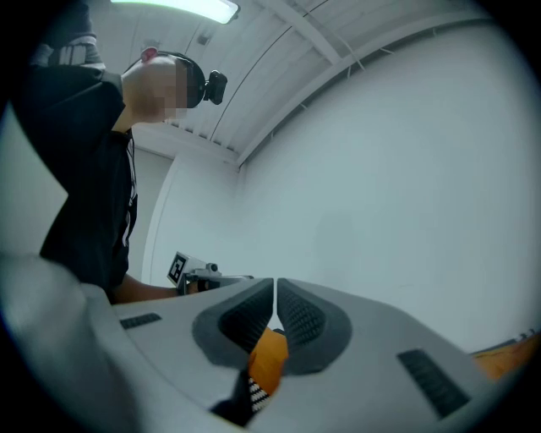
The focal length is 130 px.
> Which is nearest the camera out of the point at column 263, row 167 and the point at column 336, row 136?
the point at column 336, row 136
> I want to know how far the point at column 363, row 234 is from the point at column 350, row 176.
32.8 centimetres
> what is distance of the point at column 155, row 211 to the camera
105.7 centimetres
> Is the point at column 191, row 174 nearer to the point the photo was taken from than the point at column 350, row 176? Reply YES or NO.
NO
> Depth reading at the point at column 363, row 234?
51.5 centimetres
> If I'm looking through this camera, how far away is the point at column 193, row 179?
139.7 centimetres
> Please determine how far apart the point at column 336, row 136 and the point at column 193, row 179 are.
156.0 centimetres
